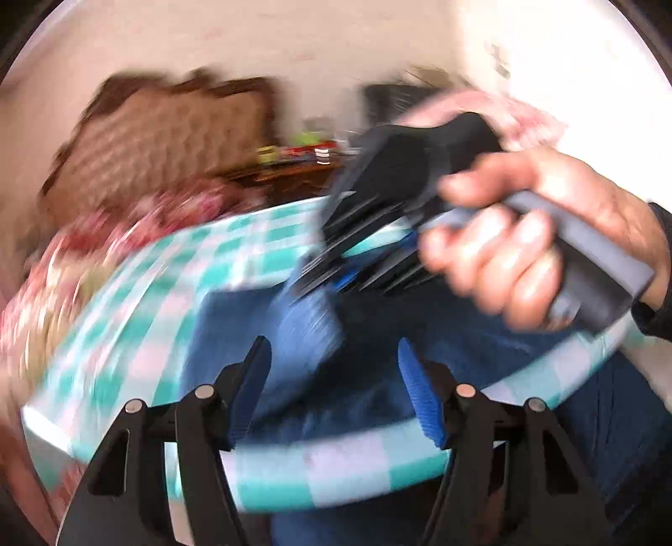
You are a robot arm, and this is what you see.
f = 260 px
Prompt: Is the bed near (176, 269) in excess of 250 mm from the lens?
Response: yes

Prompt: For this image, determine the depth of the surface at (127, 343). Use a full sentence.
Response: The depth of the surface at (127, 343) is 269 mm.

Prompt: How far off is the surface at (513, 198) from whoever took this picture? Use a full sentence.
Response: From the lens, the surface at (513, 198) is about 97 mm away.

Prompt: How far from the surface at (163, 102) is the bed near (176, 269)? Use a full sentence.
Response: The segment joining the bed near (176, 269) and the surface at (163, 102) has a length of 1325 mm.

